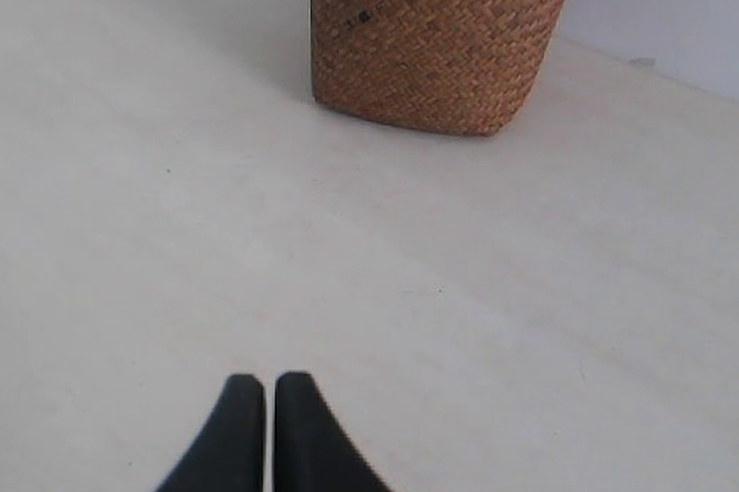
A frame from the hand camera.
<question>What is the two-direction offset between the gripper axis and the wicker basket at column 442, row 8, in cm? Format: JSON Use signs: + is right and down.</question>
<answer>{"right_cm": 11.7, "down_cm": -4.0}</answer>
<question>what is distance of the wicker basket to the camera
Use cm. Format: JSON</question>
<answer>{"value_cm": 49.1}</answer>
